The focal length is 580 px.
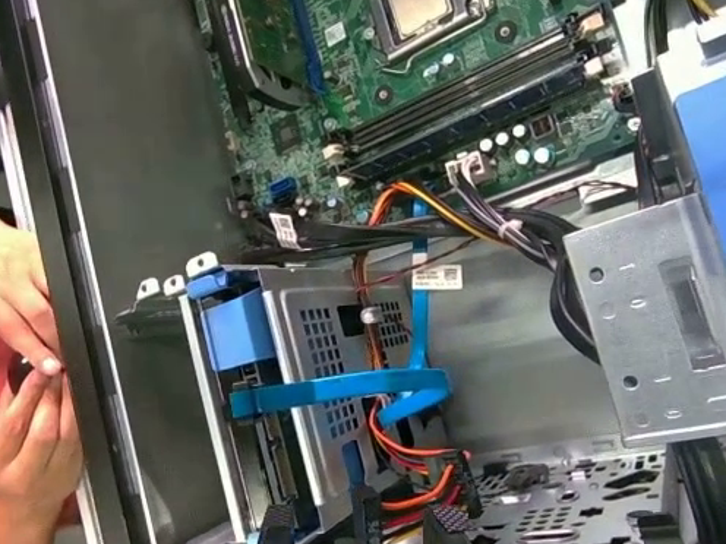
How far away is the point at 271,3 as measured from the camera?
1.147 ft

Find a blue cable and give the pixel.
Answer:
(343, 388)

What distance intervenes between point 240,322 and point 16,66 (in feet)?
0.56

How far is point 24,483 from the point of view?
0.46m

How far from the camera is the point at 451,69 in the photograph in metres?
0.34

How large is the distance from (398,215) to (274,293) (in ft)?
0.41

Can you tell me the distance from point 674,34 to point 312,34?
8.05 inches

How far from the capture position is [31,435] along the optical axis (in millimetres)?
453

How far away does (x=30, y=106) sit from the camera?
0.874ft

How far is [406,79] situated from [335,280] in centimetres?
13.7

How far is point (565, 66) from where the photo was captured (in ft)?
0.94

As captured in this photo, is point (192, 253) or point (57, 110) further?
point (192, 253)

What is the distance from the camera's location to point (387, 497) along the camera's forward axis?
0.27 metres

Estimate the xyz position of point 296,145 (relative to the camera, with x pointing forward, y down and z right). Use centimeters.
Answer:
(38.4, -8.3, -4.4)

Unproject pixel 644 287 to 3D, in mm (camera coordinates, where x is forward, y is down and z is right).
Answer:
(157, 4, 74)

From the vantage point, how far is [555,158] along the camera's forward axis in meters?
0.31

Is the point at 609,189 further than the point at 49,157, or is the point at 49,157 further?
the point at 609,189
